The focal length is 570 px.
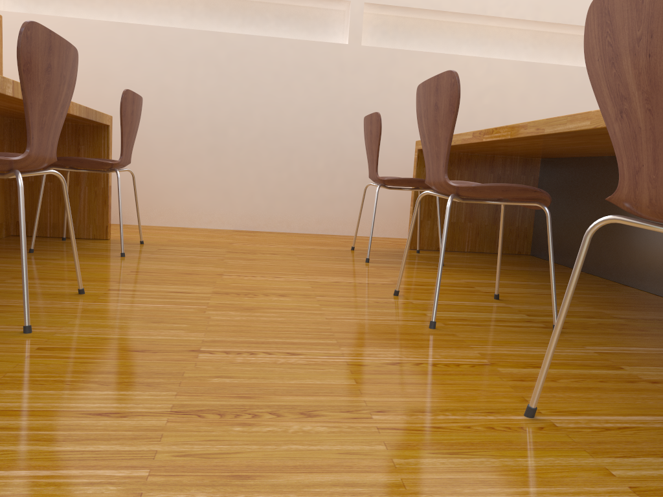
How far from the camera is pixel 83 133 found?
2.76 metres

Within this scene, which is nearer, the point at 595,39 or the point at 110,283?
the point at 595,39

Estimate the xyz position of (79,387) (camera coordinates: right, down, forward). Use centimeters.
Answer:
(-44, 24, 100)

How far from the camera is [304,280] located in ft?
6.95

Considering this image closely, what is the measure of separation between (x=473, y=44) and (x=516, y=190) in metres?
2.71

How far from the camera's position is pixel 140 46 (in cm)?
345

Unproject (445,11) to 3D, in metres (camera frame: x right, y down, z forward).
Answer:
(0.73, -1.51, 3.66)

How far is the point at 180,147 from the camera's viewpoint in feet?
11.7

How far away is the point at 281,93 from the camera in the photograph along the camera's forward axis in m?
3.59

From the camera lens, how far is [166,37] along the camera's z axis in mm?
3463

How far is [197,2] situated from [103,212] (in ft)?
5.42

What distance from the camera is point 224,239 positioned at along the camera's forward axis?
3175mm

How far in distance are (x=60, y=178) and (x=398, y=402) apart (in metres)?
1.12

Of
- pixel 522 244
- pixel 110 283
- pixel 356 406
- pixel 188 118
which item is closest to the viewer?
pixel 356 406

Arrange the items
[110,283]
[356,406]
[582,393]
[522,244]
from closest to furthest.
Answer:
[356,406] < [582,393] < [110,283] < [522,244]

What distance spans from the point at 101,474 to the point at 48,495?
0.07 m

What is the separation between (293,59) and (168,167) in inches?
40.5

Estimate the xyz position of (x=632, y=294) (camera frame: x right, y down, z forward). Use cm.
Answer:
(119, 18, 228)

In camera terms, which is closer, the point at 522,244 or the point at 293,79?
the point at 522,244

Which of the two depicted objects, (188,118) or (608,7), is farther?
(188,118)

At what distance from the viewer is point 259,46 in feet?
11.6

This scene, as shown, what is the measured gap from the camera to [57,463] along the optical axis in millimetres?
751

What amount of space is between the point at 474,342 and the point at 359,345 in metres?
0.31
